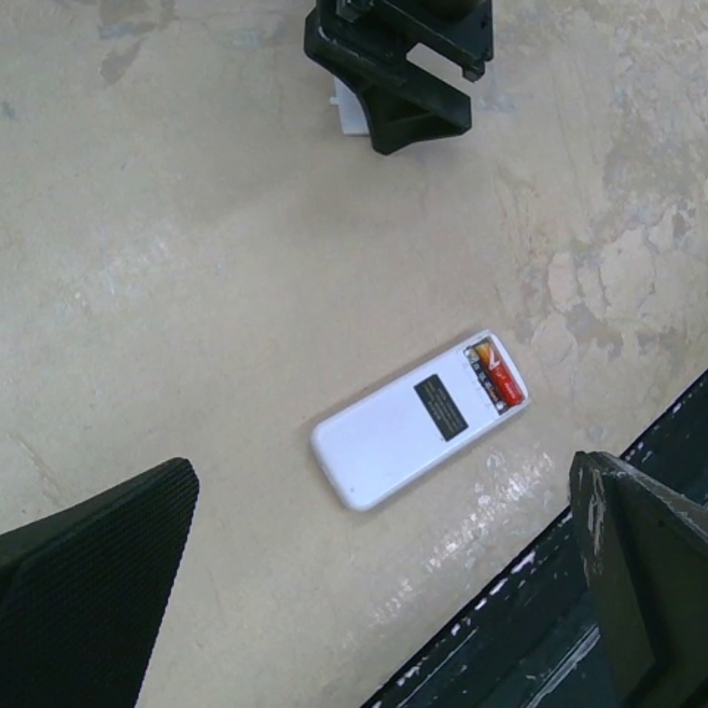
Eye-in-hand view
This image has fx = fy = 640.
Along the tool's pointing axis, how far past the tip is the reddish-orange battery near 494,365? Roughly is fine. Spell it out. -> One hundred seventy-five millimetres
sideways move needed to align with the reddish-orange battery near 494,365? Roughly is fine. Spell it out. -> Right: fifty-two millimetres
